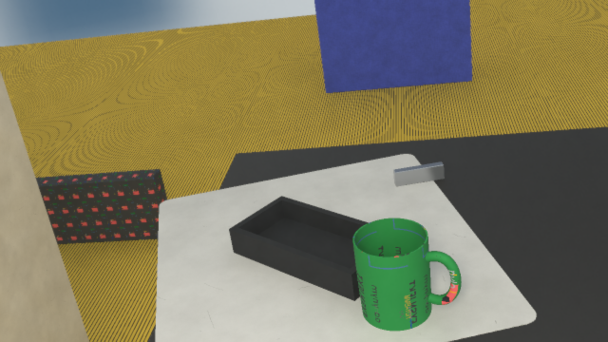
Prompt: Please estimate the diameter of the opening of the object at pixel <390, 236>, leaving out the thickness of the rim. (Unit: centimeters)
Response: 7 centimeters.

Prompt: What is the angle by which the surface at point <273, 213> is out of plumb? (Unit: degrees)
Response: 1 deg.

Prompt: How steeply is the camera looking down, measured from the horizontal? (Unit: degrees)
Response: 26 deg.

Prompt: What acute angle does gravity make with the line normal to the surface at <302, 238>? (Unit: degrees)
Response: 0 deg.

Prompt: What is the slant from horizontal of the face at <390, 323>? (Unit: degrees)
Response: 88 deg.

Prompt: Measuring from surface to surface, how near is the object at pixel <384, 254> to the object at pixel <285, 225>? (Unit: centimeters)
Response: 1 centimeter.

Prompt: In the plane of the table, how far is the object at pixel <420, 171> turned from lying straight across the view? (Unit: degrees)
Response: 6 deg.

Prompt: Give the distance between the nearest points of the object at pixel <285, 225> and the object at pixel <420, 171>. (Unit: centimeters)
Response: 13 centimeters.

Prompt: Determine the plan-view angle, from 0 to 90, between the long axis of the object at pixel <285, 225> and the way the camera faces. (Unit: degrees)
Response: 45 deg.

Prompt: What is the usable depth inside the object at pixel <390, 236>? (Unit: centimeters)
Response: 8 centimeters.

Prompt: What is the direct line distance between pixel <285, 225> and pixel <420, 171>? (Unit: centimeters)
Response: 20 centimeters.

